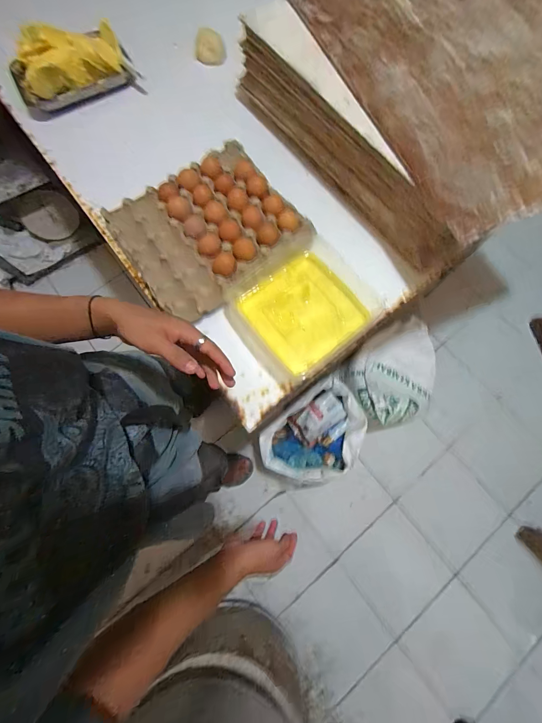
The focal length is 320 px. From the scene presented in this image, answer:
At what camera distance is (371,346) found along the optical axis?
1167 millimetres

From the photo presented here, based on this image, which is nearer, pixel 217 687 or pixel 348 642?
pixel 217 687

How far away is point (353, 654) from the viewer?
115.2 cm

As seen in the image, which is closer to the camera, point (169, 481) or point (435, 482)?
point (169, 481)

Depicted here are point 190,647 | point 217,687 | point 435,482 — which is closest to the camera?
point 217,687

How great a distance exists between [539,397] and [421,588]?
1.025 meters

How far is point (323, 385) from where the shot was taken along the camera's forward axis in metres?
1.061

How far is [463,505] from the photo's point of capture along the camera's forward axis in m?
1.230

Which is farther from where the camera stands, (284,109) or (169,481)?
(284,109)

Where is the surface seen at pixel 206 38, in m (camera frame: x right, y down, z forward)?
(-0.158, -0.809, 0.698)

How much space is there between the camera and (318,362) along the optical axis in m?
0.550

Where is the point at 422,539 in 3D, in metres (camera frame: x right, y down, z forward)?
(0.576, 0.648, 1.255)

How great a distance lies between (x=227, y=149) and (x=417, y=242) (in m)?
0.437

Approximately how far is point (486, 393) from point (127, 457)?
1.352 metres

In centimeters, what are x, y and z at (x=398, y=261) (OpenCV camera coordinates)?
(25.1, -20.1, 59.0)

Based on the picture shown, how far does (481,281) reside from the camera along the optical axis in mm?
1190

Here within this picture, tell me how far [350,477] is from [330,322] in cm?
95.0

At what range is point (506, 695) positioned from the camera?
3.762 feet

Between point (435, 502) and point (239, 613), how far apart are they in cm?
80.5

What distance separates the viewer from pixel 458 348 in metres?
1.715

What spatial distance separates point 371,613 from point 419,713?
320 millimetres

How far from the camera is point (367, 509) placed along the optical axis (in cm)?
126.0

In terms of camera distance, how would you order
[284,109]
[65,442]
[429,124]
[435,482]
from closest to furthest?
[65,442] → [429,124] → [284,109] → [435,482]
